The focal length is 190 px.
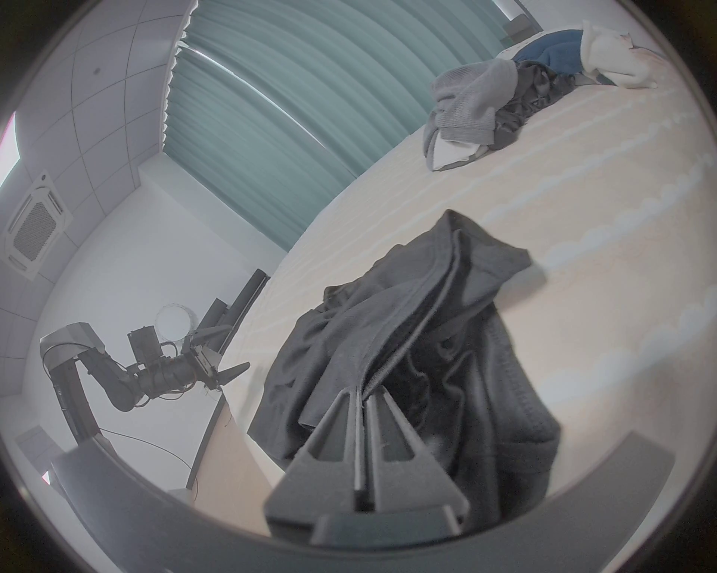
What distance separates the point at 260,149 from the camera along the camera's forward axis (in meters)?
1.539

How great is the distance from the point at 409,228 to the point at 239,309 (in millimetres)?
2484

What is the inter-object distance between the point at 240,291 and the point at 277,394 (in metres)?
2.632

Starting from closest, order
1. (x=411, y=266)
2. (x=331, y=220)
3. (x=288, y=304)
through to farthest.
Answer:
1. (x=411, y=266)
2. (x=288, y=304)
3. (x=331, y=220)

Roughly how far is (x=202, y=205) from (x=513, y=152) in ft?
10.063

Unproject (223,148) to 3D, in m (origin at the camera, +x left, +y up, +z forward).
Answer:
(1.487, 1.533, 1.579)

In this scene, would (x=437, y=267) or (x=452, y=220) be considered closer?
(x=437, y=267)

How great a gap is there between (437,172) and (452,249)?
0.271 meters

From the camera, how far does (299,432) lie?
13.3 cm

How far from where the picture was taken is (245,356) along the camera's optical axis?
20.70 inches

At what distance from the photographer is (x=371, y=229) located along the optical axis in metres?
0.368

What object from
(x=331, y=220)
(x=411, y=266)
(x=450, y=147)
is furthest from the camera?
(x=331, y=220)

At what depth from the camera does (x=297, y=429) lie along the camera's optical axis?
5.22 inches

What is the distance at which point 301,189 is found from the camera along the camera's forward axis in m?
1.841

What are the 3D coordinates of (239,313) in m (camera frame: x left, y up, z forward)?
(1.463, -0.324, 2.156)

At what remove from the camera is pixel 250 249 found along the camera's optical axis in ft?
7.815

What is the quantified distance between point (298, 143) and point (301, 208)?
2.386 ft

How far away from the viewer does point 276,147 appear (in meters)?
1.501

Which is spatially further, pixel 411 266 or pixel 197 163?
pixel 197 163

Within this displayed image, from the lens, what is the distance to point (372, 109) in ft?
3.615

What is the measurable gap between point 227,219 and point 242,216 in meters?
0.224

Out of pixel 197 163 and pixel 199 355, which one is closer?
pixel 199 355

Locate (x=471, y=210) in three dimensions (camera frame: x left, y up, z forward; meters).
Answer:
(-0.120, 0.081, 0.180)
